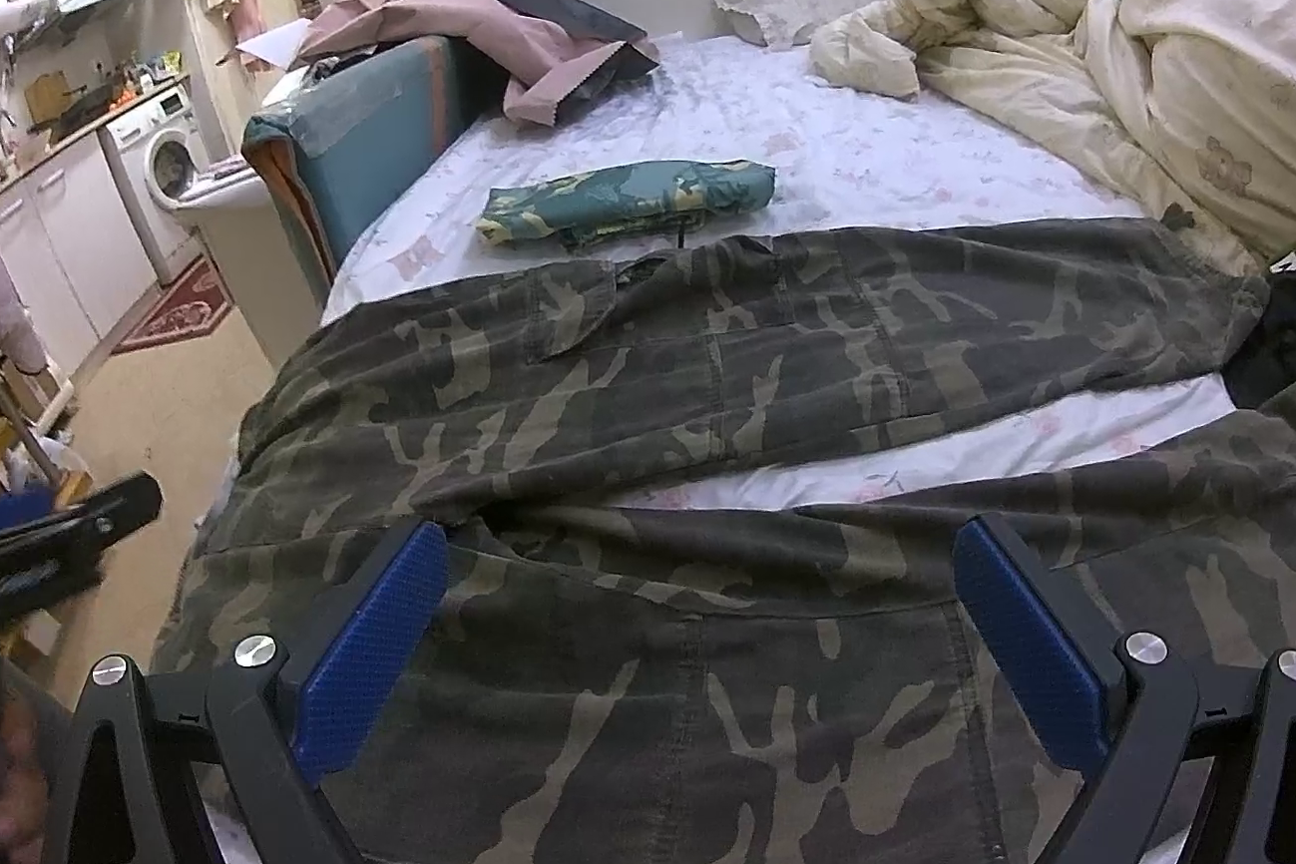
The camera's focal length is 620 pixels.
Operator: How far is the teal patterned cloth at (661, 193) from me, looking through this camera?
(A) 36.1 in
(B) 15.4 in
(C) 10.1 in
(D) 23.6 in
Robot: D
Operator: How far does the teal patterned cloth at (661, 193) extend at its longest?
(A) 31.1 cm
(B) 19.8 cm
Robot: A
